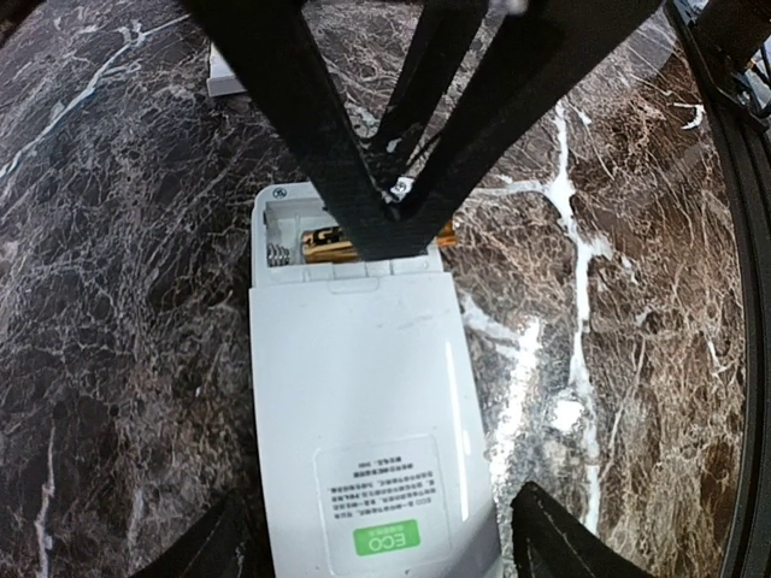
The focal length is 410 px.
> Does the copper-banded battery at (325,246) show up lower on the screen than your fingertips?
No.
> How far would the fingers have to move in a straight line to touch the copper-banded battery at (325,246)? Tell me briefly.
The distance separating the copper-banded battery at (325,246) from the fingertips is 7 centimeters.
